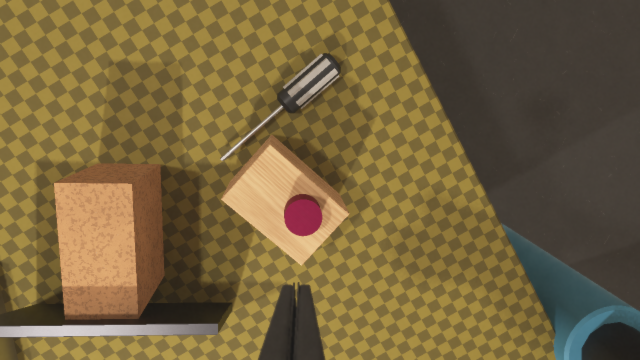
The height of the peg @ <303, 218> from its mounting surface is 0.017 meters.
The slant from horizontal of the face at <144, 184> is 90 degrees.
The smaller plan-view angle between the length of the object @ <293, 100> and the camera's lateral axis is 40 degrees.
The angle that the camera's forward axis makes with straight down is 12 degrees.
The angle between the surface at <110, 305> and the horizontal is 0 degrees.
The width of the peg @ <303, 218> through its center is 0.027 meters.
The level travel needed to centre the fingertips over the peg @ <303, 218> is 0.019 meters.
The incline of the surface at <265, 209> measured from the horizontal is 0 degrees.
